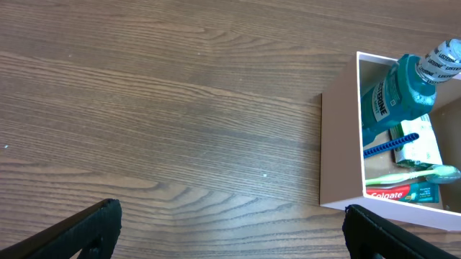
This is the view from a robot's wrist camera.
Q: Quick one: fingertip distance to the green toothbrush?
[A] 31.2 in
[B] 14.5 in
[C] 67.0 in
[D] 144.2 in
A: [B] 14.5 in
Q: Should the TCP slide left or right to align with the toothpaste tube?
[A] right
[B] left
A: [A] right
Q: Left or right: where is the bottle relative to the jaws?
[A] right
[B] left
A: [A] right
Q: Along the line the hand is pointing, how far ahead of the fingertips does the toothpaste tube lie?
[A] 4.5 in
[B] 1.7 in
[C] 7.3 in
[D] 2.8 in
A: [C] 7.3 in
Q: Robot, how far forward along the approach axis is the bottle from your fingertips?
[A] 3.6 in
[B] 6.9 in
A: [B] 6.9 in
